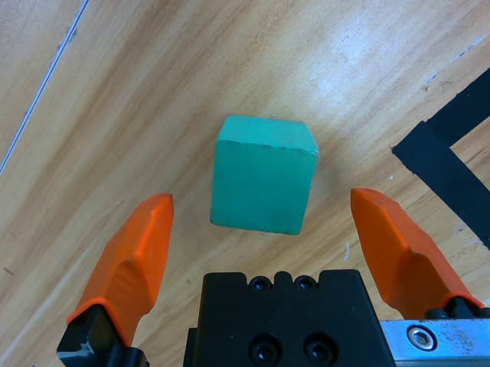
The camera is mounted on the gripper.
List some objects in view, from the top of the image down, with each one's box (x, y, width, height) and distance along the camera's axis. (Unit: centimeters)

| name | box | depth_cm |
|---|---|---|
| black tape | [393, 69, 97, 180] | 15.4 |
| green cube block | [211, 115, 107, 120] | 12.0 |

